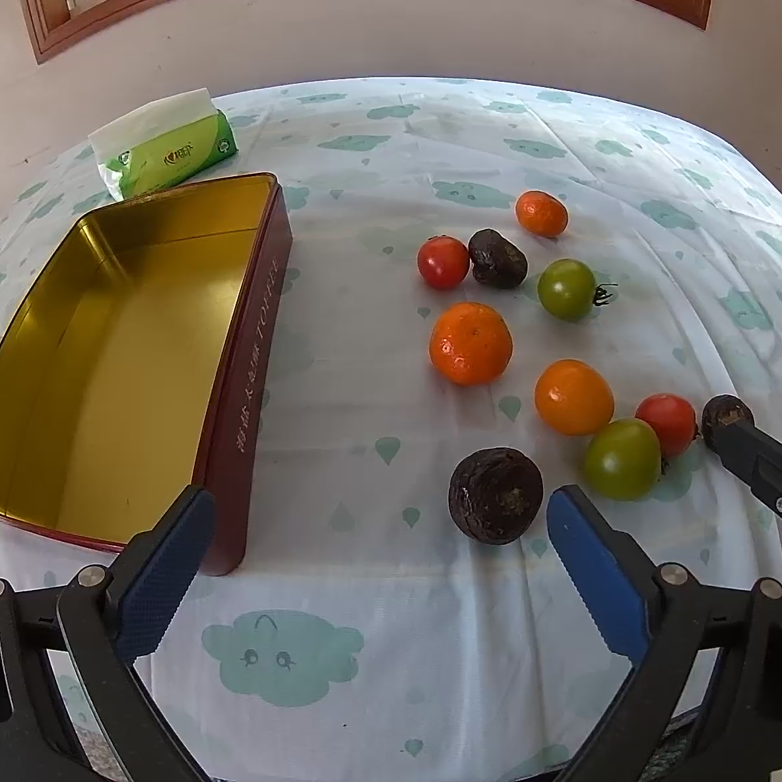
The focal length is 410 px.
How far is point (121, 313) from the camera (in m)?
0.243
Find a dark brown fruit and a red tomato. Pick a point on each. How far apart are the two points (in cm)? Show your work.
Dark brown fruit: pixel (496, 488), depth ≈ 14.7 cm
Red tomato: pixel (445, 256), depth ≈ 22.3 cm
Difference in the image plane ≈ 11.1 cm
Depth difference = 22.3 - 14.7 = 7.6 cm
Total distance = √(difference in the image plane² + depth difference²) = √(11.1² + 7.6²) = 13.5 cm
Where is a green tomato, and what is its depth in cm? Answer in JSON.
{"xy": [621, 461], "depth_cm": 14.6}
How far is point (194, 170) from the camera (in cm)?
34.4
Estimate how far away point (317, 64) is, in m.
0.640
